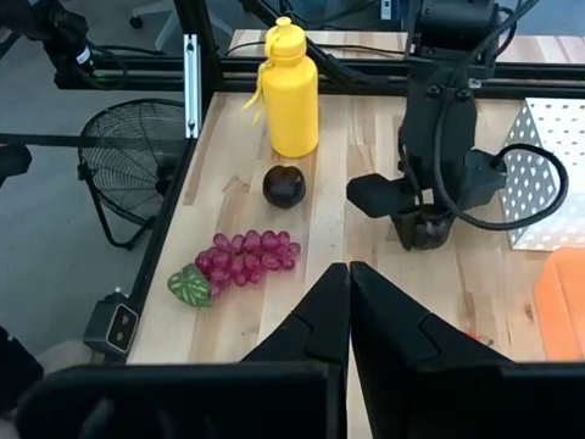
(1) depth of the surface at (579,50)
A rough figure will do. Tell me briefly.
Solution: Roughly 68 cm.
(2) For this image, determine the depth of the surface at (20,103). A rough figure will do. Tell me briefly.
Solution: 209 cm.
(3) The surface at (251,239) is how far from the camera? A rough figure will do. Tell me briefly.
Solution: 47 cm or so.
